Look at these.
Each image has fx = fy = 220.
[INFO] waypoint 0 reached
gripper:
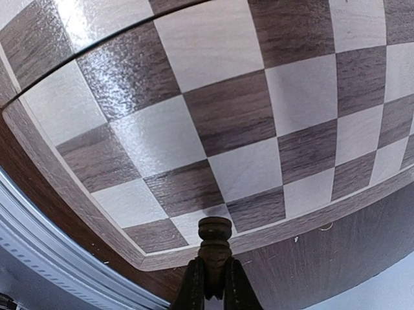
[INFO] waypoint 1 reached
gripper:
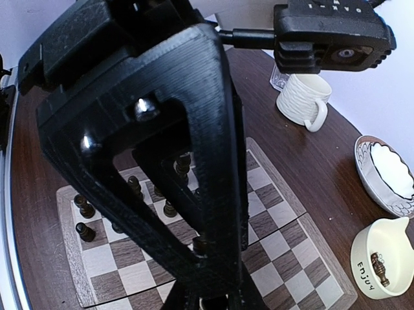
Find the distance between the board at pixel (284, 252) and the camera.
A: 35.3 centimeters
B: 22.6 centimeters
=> B
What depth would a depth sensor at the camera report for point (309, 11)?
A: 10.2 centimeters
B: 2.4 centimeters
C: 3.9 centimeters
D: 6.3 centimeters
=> D
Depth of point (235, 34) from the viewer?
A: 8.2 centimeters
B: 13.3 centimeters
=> A
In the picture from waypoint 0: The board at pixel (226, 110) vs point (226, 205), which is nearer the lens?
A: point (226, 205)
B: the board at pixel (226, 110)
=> B
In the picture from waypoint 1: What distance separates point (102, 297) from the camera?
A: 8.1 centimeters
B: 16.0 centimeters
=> B
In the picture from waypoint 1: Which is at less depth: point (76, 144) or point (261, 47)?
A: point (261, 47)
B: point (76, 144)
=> B
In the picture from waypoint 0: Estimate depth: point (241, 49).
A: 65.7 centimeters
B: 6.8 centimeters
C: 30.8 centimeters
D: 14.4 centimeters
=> B
